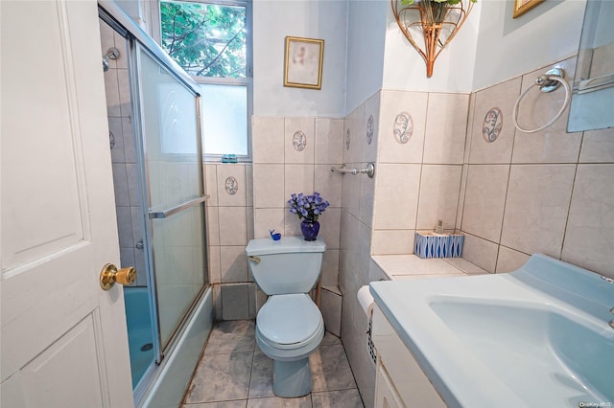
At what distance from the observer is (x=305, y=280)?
1463mm

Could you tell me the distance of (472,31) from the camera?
37.7 inches

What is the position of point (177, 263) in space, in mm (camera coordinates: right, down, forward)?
(-713, 329, 1317)

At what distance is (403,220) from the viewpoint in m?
1.05

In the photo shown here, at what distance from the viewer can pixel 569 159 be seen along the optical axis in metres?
0.64

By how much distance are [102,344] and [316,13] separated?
1.83 metres

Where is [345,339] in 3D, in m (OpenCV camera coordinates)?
(0.25, 0.86, 1.52)

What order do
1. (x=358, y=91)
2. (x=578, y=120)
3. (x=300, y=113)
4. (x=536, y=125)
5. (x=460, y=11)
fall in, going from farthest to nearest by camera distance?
(x=300, y=113)
(x=358, y=91)
(x=460, y=11)
(x=536, y=125)
(x=578, y=120)

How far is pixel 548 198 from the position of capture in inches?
27.2

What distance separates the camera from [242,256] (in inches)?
69.8

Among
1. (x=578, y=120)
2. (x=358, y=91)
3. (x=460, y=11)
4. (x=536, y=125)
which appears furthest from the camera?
(x=358, y=91)

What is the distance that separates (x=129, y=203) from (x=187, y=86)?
808 mm

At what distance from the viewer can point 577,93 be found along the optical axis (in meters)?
0.58

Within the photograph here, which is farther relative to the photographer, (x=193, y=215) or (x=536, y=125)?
(x=193, y=215)

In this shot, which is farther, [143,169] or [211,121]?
[211,121]

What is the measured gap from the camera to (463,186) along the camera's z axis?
40.4 inches

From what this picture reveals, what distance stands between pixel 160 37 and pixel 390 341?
2.12 metres

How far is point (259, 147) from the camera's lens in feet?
4.99

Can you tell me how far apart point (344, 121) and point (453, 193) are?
0.80 m

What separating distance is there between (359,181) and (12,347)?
1195 millimetres

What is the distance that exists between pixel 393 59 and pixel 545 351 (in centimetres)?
101

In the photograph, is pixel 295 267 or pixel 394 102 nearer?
pixel 394 102

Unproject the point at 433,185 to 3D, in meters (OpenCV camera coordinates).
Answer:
(0.55, -0.08, 1.04)
